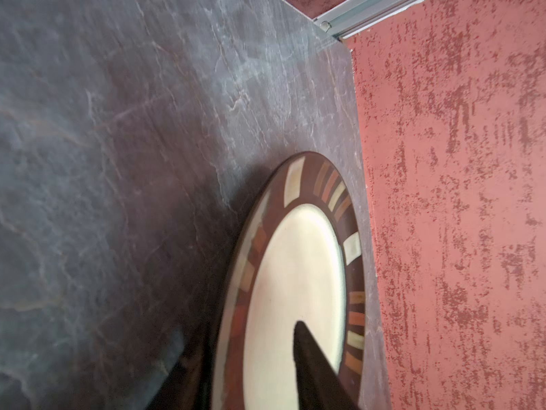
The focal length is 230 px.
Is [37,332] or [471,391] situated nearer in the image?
[37,332]

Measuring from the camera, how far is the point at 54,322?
2.58 inches

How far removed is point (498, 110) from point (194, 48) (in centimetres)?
37.7

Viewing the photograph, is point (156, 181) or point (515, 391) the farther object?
point (515, 391)

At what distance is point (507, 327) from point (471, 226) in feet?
0.48

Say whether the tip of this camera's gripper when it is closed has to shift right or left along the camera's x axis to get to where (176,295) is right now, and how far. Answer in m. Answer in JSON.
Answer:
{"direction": "left", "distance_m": 0.034}

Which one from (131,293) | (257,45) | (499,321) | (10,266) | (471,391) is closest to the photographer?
(10,266)

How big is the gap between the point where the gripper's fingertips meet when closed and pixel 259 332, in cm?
4.1

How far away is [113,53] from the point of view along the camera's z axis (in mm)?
83

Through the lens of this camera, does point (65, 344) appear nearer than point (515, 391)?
Yes

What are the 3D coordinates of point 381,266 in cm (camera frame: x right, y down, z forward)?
(19.5, 10.5, 44.2)

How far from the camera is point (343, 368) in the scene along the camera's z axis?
0.723 ft

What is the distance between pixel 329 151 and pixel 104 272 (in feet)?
0.78

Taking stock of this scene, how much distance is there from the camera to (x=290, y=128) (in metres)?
0.19

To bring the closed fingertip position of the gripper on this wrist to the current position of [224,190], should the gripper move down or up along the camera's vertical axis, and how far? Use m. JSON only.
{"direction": "up", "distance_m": 0.058}

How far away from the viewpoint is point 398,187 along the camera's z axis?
39.3cm

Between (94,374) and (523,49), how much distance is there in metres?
0.46

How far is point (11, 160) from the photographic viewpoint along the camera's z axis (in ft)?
0.19

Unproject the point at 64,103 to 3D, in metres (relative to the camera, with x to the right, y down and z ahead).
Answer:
(-0.069, -0.032, 0.070)

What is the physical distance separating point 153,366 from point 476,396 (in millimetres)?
550

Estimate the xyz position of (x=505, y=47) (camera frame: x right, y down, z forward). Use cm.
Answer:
(27.1, -17.3, 29.6)

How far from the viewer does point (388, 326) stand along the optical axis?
465 mm

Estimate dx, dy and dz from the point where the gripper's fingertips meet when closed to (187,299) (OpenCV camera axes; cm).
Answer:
(-3.0, -1.0, 1.0)

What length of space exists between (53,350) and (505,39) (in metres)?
0.47

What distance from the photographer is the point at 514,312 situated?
356mm

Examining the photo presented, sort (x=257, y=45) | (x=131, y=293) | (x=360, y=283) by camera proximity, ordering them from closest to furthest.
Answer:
(x=131, y=293)
(x=257, y=45)
(x=360, y=283)

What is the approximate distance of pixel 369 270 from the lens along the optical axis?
0.38 metres
